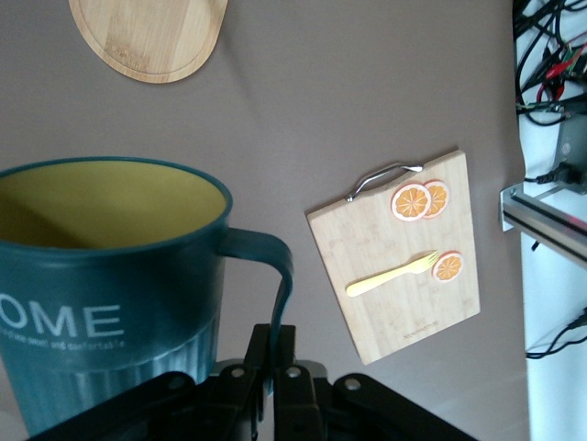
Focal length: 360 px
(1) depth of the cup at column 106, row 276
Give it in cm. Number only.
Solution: 9.1
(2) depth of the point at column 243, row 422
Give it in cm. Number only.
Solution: 10.3
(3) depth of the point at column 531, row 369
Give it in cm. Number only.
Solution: 81.6
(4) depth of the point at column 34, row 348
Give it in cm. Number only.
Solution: 9.7
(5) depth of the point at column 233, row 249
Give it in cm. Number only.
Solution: 11.7
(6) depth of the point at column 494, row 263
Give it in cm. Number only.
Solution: 62.6
